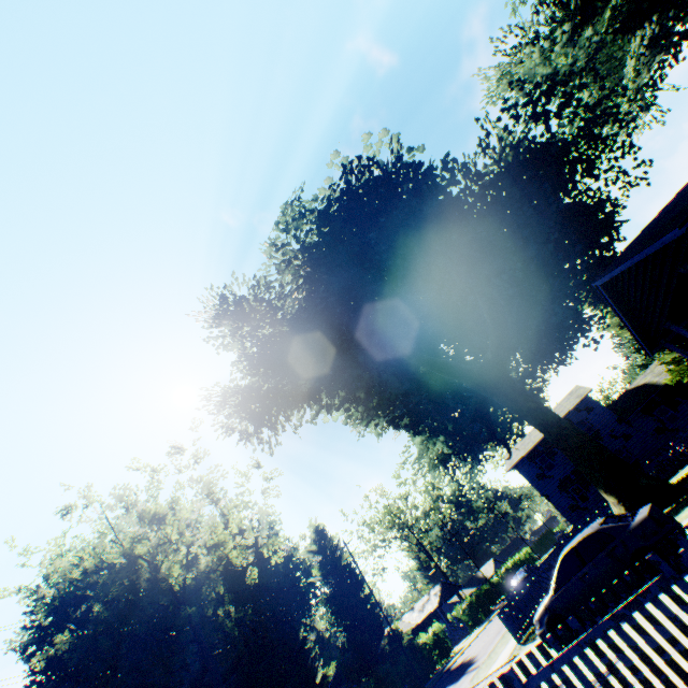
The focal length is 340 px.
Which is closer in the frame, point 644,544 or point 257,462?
point 644,544

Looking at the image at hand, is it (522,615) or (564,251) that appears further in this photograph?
(564,251)

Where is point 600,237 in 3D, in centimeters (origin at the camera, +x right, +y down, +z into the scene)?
(1453, -606, 1950)

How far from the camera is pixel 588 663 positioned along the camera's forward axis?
437cm

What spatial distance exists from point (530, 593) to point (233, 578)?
137 feet

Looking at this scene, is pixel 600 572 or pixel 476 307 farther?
pixel 476 307

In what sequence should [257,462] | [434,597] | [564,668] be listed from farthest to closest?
[434,597] > [257,462] > [564,668]

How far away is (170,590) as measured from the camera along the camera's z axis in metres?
24.9

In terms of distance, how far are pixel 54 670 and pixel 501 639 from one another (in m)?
52.1

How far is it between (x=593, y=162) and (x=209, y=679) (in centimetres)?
6740

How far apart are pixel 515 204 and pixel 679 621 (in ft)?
48.2

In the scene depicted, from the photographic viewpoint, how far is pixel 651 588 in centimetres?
419

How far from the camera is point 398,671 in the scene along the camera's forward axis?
3033 cm

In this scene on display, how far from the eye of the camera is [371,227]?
19.0m

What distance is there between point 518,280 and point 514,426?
45548 mm

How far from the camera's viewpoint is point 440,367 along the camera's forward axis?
2036cm

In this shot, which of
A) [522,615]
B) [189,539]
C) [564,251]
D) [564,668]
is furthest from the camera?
[189,539]

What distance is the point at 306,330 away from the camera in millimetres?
21547

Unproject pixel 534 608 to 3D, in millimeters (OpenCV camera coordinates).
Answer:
(9638, 13384, 17375)

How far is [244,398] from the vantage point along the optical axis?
17875 mm

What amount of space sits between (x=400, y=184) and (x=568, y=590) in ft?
54.3

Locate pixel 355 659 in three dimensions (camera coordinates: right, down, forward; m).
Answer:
(1.13, 31.50, 34.34)

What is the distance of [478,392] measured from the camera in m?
25.3
